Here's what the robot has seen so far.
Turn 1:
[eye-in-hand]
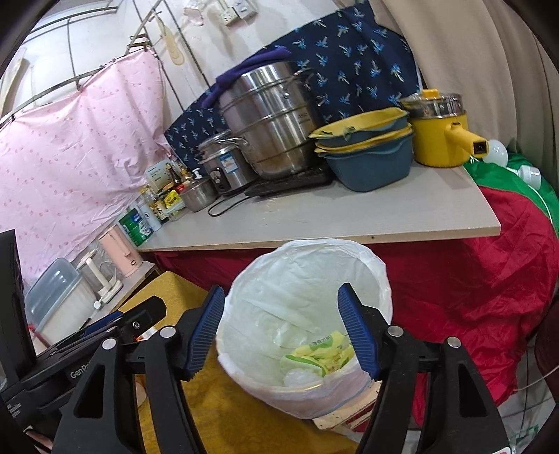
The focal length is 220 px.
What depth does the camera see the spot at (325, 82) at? 68.0 centimeters
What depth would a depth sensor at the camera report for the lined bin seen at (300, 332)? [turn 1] 42.7 centimeters
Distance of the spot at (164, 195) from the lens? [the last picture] 113.5 centimeters
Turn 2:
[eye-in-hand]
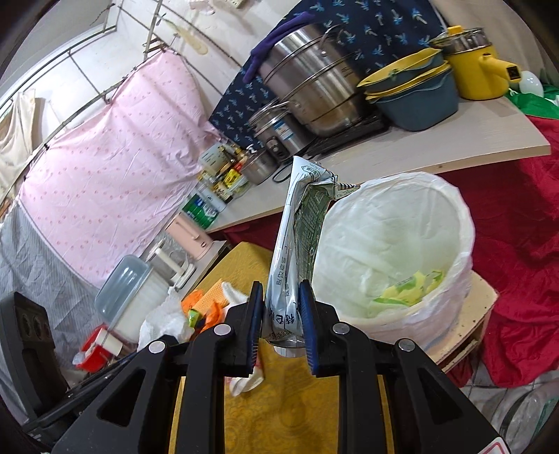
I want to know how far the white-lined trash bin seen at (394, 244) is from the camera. 39.1 centimeters
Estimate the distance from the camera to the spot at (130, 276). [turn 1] 83.3 centimeters
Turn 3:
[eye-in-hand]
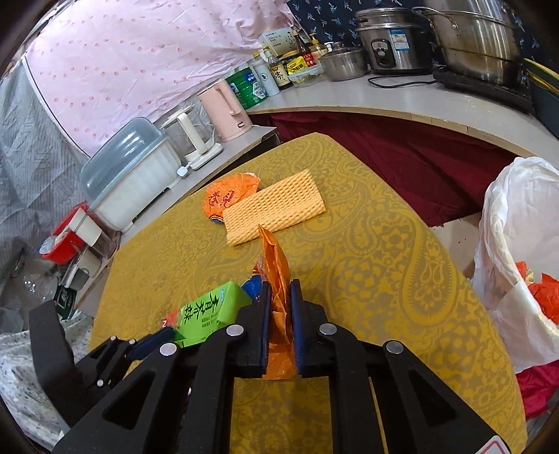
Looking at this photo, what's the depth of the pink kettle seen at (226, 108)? 69.8 centimeters
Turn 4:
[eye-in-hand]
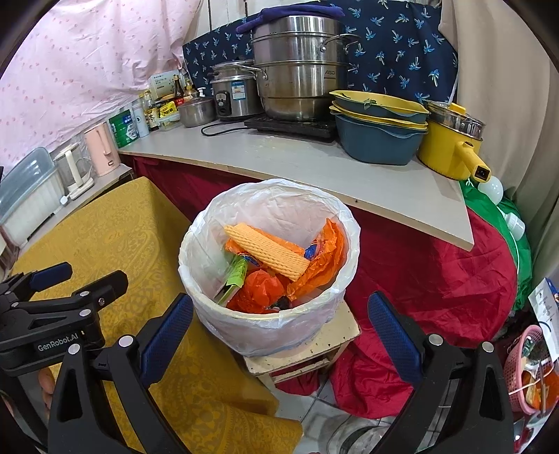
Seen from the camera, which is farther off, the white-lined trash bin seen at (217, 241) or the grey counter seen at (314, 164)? the grey counter
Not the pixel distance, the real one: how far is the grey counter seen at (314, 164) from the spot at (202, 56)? 112.7 centimeters
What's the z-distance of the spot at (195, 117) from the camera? 78.6 centimeters
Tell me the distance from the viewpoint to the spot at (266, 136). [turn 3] 67.6 centimeters
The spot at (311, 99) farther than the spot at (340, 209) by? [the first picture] 9.1 centimeters
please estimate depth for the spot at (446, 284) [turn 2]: 15.4 centimeters
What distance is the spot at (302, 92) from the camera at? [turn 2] 48.2 centimeters
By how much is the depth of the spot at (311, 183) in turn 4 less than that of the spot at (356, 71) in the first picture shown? 20.9 centimeters
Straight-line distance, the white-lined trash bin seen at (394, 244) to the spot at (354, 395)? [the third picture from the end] 40.2 centimeters
